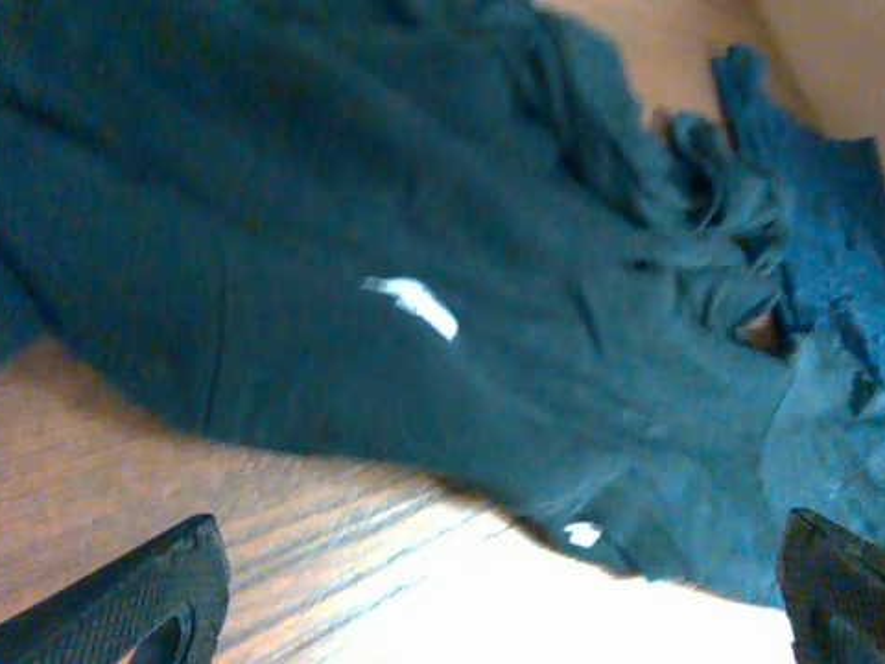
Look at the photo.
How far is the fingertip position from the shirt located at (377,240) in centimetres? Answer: Estimated at 14.5 cm.
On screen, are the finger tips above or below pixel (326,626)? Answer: The finger tips appear above pixel (326,626) in the picture.
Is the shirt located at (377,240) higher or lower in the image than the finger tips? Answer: In the image, the shirt located at (377,240) appears higher than the finger tips.
